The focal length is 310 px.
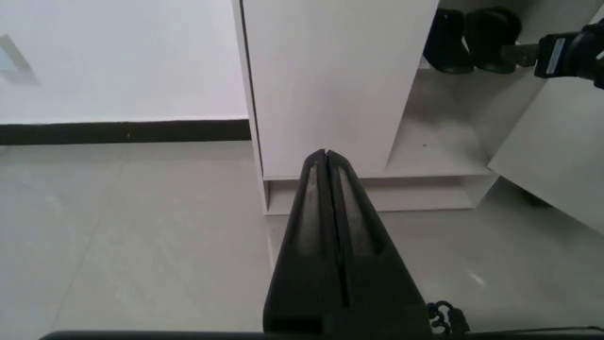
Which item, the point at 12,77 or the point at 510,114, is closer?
the point at 510,114

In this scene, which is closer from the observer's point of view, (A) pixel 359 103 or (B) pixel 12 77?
(A) pixel 359 103

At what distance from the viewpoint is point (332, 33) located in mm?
315

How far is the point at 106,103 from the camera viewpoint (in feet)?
1.946

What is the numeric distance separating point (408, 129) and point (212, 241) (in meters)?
0.393

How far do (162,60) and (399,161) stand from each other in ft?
1.465

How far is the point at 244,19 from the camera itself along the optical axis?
0.979ft

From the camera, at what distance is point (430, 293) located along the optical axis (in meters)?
0.482

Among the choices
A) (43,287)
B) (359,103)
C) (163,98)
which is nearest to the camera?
(359,103)

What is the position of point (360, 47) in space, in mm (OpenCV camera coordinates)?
(65, -136, 329)

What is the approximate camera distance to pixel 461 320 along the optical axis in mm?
438

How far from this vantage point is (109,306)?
1.501 ft

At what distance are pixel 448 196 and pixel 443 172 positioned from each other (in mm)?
125

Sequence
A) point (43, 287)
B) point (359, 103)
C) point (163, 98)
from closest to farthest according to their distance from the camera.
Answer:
point (359, 103)
point (43, 287)
point (163, 98)

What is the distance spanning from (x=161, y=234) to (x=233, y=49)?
0.346 meters

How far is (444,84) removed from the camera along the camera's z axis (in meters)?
0.601

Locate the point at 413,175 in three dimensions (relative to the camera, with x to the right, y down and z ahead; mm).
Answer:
(181, 2, 492)

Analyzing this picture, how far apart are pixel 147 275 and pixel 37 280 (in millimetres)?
173

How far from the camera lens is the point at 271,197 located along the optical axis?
56.9 centimetres

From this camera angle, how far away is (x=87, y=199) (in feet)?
1.882

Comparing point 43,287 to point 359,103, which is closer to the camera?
point 359,103

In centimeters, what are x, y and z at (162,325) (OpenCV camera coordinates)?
(-20.2, 22.1, 44.5)

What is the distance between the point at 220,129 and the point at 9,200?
1.348ft
